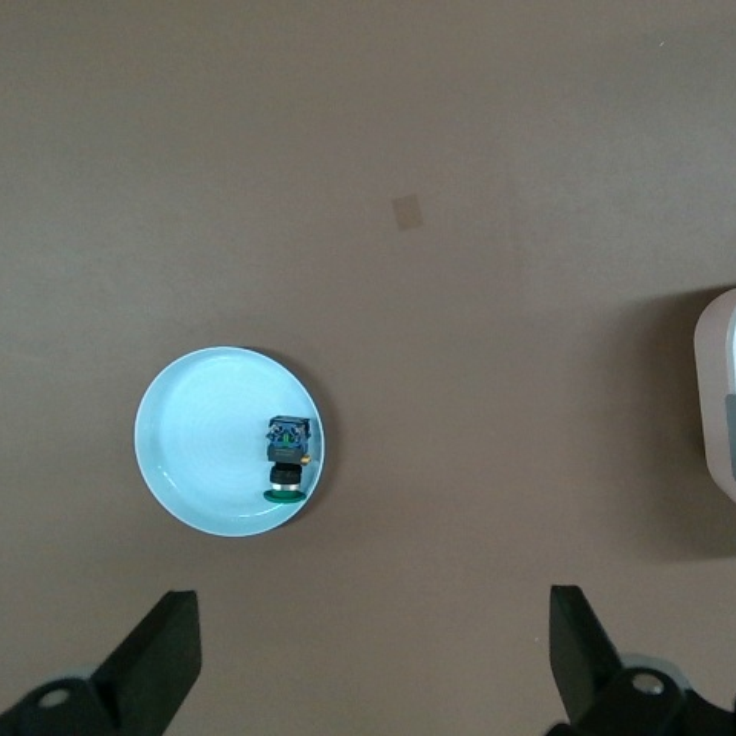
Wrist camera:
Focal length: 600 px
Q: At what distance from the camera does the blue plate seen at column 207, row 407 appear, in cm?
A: 57.5 centimetres
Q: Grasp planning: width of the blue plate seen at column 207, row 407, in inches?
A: 7.1 inches
